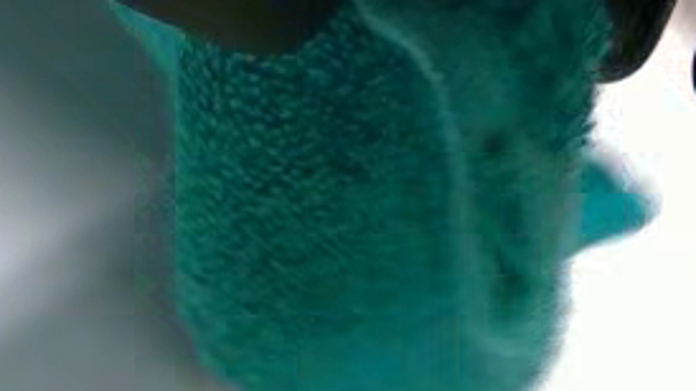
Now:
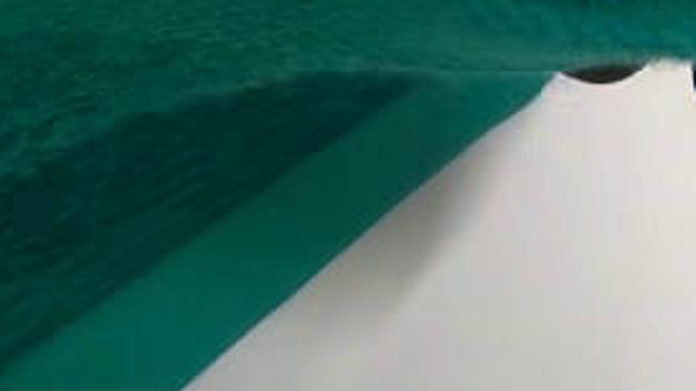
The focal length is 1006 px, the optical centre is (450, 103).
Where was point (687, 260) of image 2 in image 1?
out of view
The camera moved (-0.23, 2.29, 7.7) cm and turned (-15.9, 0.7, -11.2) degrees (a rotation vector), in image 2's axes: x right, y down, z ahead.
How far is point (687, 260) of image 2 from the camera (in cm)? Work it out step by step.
In image 1: out of view, so can't triangulate
Estimated depth ≈ 25.7 cm
